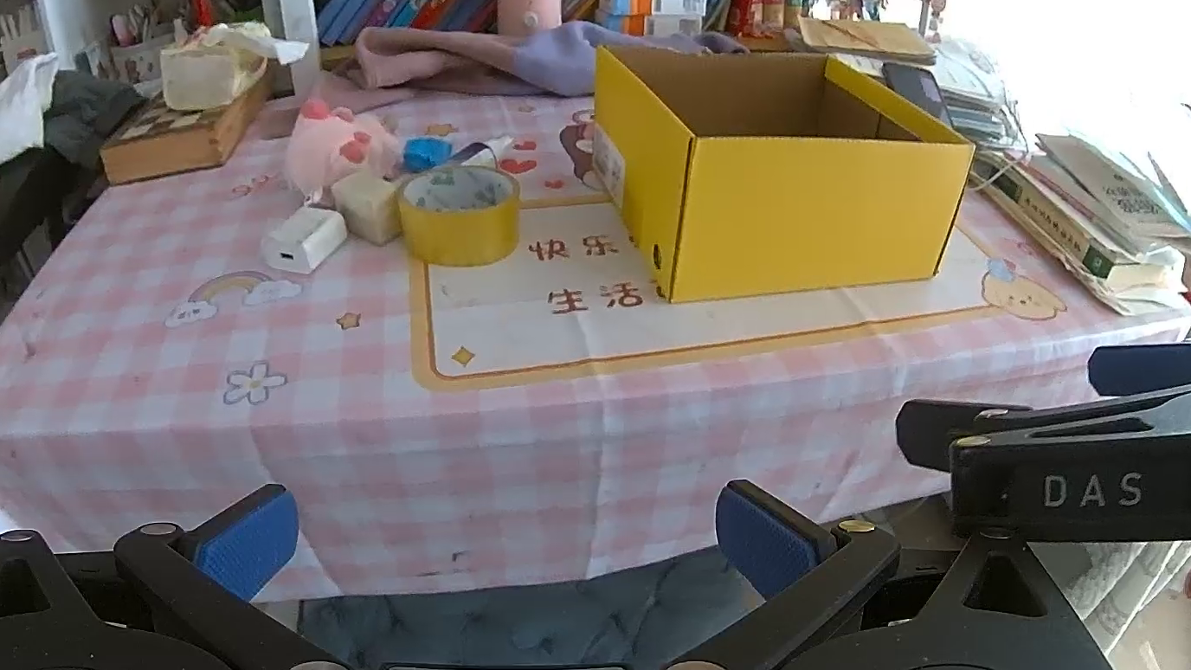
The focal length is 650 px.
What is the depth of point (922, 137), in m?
0.423
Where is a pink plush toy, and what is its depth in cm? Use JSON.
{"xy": [334, 143], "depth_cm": 49.8}
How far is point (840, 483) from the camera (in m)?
0.446
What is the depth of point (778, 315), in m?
0.411
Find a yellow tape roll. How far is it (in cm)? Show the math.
Position in the image: (458, 215)
Edge pixels: (398, 213), (519, 218)
Span in the image = √((519 − 398)² + (218 − 213)²) = 121 px
True span ≈ 8.6 cm
Depth = focal length × true span ÷ span in the image = 650 × 8.6 ÷ 121 = 46.2 cm
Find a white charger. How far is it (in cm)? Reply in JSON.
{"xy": [302, 241], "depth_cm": 44.6}
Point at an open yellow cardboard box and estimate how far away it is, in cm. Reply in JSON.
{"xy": [811, 219], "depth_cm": 39.1}
